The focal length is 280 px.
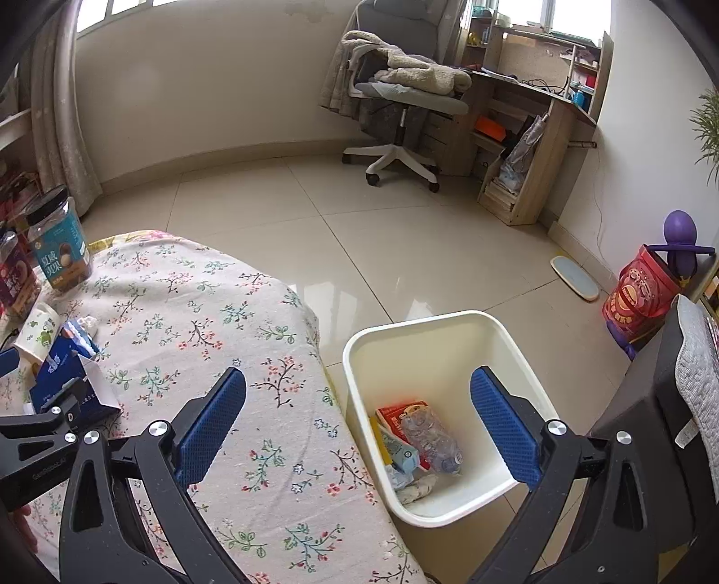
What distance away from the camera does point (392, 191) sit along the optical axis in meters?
1.257

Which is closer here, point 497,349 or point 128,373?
point 128,373

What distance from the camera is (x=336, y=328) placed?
652 millimetres

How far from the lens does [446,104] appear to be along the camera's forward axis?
100.6 centimetres

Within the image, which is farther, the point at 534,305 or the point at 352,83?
the point at 352,83

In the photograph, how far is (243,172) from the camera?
125.7cm

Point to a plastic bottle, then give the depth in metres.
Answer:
(431, 438), 0.397 metres

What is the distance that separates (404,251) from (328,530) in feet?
2.751

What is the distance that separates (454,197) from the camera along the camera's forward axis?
1.332 m

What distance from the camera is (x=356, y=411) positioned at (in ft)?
0.798

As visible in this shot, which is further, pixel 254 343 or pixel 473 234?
pixel 473 234

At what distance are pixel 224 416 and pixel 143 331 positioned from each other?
0.279m

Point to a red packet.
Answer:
(398, 411)

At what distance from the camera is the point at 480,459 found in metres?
0.364

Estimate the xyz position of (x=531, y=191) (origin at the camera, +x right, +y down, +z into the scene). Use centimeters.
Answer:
(84.4, -50.2, 110.6)

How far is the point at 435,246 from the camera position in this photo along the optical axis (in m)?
0.962

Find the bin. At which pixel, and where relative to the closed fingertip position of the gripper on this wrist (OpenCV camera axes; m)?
[516,359], offset (0.201, 0.048, 0.180)

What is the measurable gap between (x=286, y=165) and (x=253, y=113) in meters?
0.373

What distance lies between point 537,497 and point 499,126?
1759 mm

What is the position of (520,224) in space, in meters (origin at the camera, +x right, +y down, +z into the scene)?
(0.843, -0.365, 1.252)
